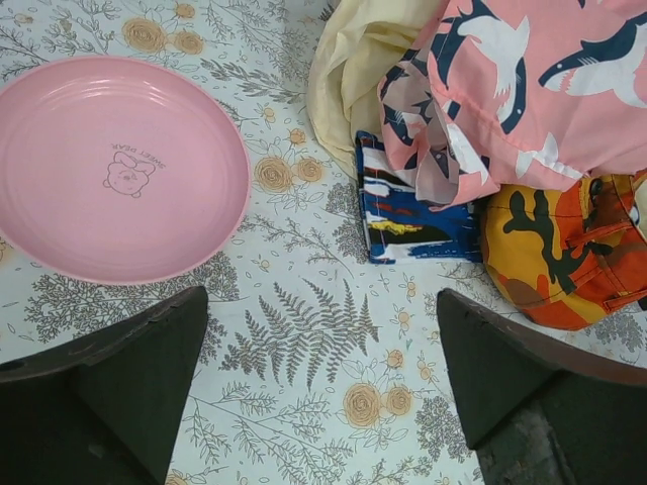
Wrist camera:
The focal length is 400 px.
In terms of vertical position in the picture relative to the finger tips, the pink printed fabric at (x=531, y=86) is further up.
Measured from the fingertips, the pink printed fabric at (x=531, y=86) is 34 cm away.
